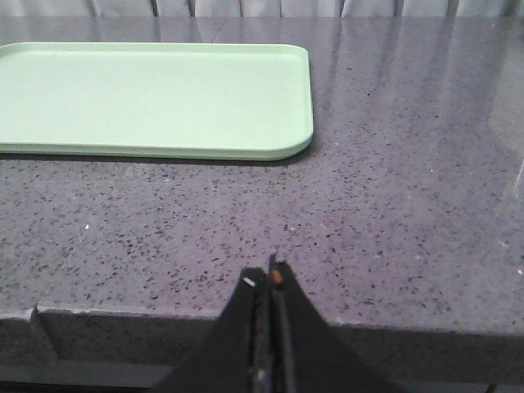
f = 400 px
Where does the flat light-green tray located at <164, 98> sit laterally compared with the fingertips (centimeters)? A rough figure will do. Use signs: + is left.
9
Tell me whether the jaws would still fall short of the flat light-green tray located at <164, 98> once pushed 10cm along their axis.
Yes
